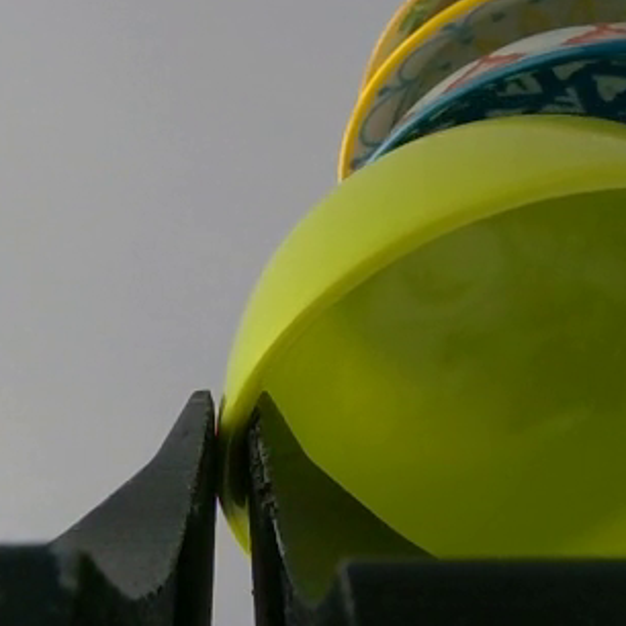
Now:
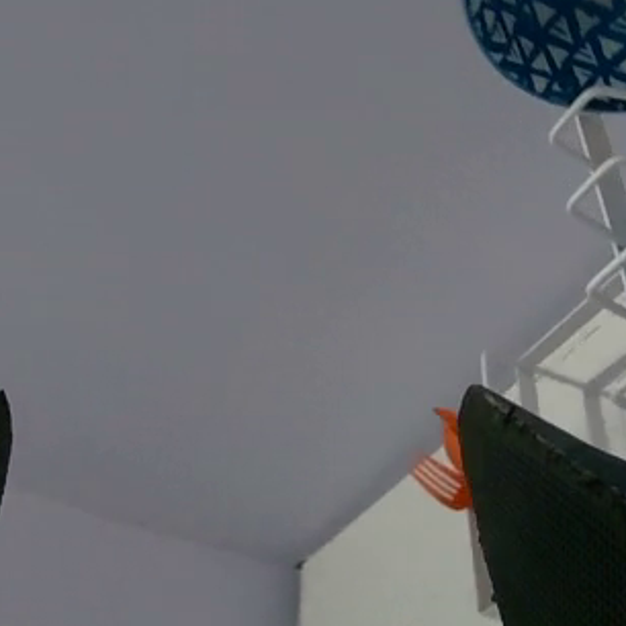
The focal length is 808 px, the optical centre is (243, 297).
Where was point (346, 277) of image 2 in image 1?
hidden
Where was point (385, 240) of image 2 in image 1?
hidden
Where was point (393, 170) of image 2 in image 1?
hidden
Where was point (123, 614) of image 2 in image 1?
out of view
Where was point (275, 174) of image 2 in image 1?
hidden
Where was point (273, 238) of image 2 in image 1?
hidden
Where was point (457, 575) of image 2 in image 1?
out of view
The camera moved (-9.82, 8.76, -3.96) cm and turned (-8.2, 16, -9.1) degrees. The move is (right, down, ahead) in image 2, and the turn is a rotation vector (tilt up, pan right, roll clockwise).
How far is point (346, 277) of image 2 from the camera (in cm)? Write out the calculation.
Match in image 1: hidden, so can't triangulate
Depth ~ 70.4 cm
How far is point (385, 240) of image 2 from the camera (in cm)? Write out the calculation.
Match in image 1: hidden, so can't triangulate
Depth ~ 66.9 cm
